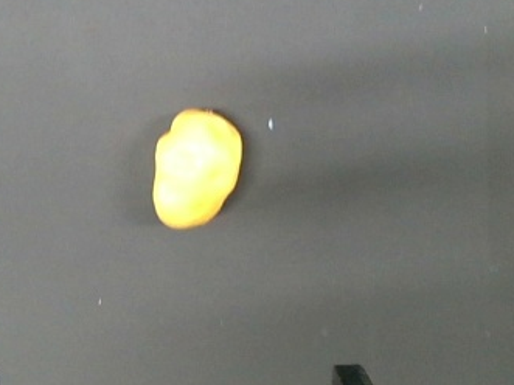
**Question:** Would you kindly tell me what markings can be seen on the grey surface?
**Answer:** The grey surface has a few tiny pale specks scattered on it.

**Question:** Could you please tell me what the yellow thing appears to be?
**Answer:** A yellow, potato-like lump

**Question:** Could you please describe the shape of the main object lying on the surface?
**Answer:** It is a lumpy, uneven oval with rounded ends.

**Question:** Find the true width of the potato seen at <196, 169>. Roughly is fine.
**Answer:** 7 centimetres.

